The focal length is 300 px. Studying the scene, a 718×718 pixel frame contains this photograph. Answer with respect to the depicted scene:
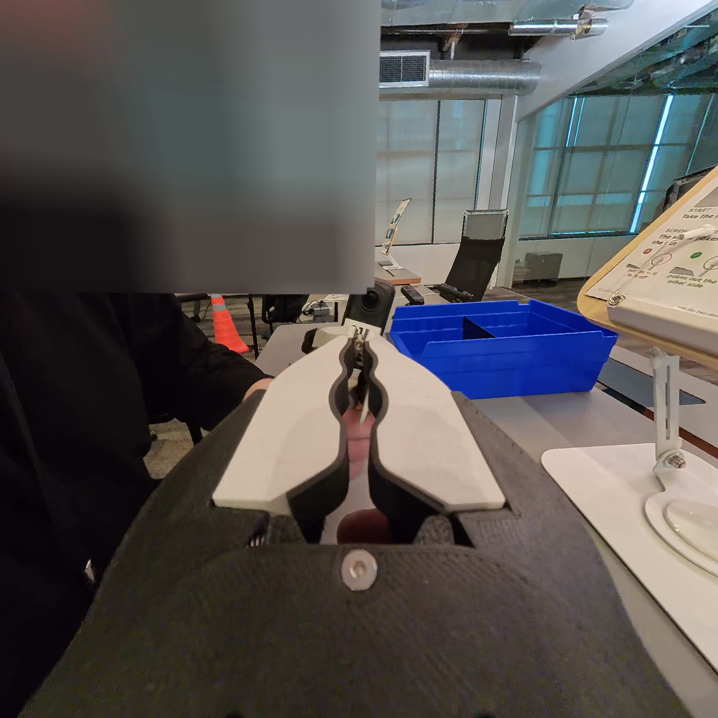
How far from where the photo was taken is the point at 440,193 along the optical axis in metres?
4.920

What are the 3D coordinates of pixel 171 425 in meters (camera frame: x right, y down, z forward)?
(-1.136, 0.400, 1.824)

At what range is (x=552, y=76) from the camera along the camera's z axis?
3.638m

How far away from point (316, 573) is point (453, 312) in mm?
598

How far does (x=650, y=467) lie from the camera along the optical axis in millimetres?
312

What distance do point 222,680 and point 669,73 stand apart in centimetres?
641.2

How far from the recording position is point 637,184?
15.920 ft

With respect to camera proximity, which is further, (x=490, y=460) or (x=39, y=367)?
(x=39, y=367)

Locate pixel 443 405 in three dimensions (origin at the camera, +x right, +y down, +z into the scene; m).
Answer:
(0.025, 0.014, 0.090)

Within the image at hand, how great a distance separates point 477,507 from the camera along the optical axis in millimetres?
64

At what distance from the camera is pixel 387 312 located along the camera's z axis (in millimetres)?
312

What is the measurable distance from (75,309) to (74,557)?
7.32 inches

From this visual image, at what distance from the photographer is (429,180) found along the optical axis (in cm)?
483.0

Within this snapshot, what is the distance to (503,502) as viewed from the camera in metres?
0.065

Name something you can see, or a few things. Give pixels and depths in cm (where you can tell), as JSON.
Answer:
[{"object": "tilted instruction board", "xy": [660, 272], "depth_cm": 26.2}, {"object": "blue divided bin", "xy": [505, 349], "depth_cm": 41.2}, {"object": "nut", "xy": [359, 343]}]

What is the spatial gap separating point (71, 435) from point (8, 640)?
0.118 meters

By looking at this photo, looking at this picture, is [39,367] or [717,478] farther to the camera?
[717,478]

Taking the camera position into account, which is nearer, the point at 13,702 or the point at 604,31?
the point at 13,702
